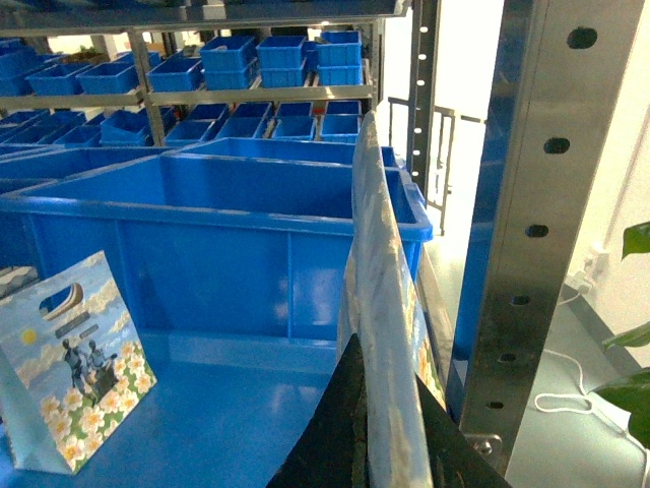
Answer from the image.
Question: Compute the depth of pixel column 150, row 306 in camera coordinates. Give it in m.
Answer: around 0.471 metres

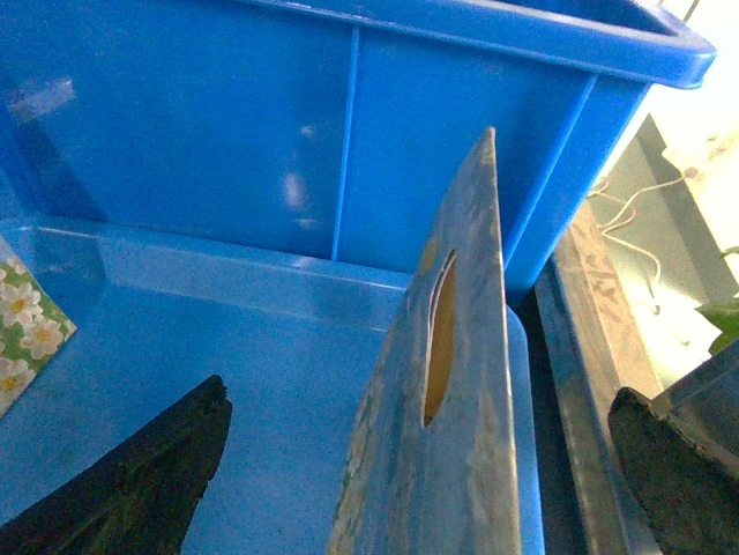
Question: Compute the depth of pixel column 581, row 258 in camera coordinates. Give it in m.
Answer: around 0.315 metres

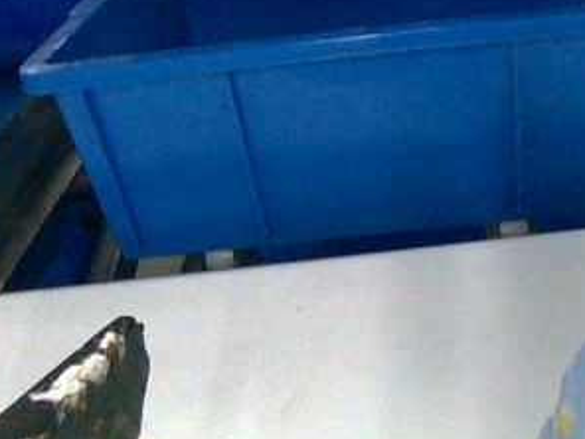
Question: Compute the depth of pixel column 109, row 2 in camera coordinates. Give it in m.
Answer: around 0.665 metres

